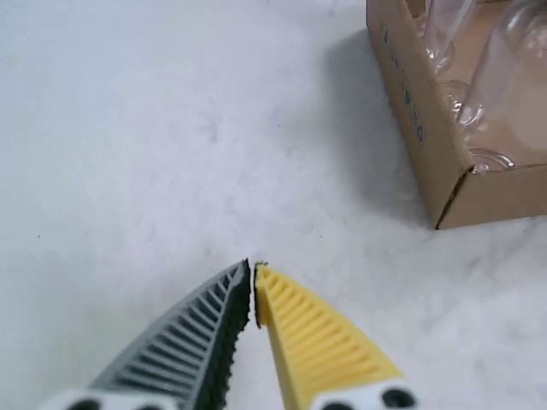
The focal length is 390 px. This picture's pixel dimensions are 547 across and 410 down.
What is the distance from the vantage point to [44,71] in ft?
1.04

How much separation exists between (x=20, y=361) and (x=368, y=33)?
0.968 feet

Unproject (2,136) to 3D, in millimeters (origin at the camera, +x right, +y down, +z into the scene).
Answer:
(-203, -52, 288)

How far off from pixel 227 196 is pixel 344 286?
0.09 metres

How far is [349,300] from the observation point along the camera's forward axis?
182mm

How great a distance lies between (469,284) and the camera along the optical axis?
0.17 metres

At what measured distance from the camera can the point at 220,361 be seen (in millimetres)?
95

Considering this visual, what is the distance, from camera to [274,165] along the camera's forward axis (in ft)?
0.76

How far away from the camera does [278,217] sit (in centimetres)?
21.2

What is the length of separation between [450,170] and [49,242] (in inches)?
8.82

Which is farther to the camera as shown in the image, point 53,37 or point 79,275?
point 53,37

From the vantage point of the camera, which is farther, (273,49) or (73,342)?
(273,49)

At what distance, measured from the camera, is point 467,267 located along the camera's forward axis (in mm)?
179

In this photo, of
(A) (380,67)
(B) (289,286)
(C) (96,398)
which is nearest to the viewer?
(C) (96,398)

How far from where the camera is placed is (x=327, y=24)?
0.28 meters

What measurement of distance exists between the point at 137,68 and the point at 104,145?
2.88 inches

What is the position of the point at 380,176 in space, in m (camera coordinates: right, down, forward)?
(0.058, -0.017, 0.213)

